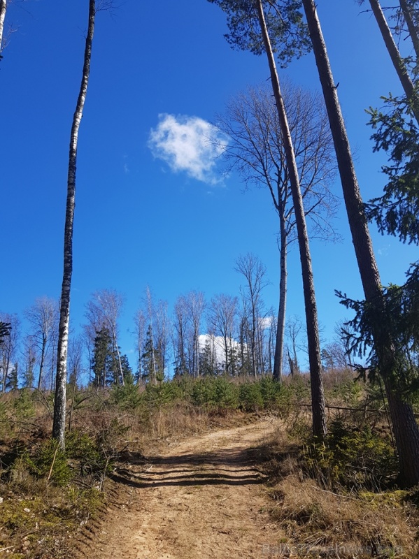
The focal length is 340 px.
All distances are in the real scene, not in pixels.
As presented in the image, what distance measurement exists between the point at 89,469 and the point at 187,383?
35.3 ft

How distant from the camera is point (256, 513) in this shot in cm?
502

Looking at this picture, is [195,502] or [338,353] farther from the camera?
[338,353]

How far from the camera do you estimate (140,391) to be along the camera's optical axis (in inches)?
556

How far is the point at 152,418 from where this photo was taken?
35.6 ft

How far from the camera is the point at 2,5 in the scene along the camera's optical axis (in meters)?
6.95

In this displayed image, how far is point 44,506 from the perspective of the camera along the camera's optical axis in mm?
4359

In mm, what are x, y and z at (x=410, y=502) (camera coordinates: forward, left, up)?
(4438, -2612, -2908)

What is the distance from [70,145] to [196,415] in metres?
9.66

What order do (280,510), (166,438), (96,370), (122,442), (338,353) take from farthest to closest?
(338,353) → (96,370) → (166,438) → (122,442) → (280,510)

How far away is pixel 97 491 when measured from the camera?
17.3 feet

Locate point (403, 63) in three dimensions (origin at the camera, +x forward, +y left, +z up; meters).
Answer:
(6.62, -3.77, 4.19)

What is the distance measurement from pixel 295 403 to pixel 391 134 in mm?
10904

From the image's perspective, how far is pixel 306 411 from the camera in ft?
37.9

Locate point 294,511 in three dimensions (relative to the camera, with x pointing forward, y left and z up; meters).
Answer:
(4.66, -1.16, -3.17)

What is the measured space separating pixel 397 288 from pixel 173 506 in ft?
15.9

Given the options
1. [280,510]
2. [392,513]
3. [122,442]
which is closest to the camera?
[392,513]

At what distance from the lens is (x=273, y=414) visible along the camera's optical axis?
13.9m

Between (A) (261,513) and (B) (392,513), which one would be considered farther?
(A) (261,513)

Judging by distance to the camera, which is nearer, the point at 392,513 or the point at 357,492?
the point at 392,513

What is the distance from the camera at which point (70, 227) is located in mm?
7375

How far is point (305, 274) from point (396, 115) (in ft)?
13.1

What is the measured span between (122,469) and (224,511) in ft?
8.41
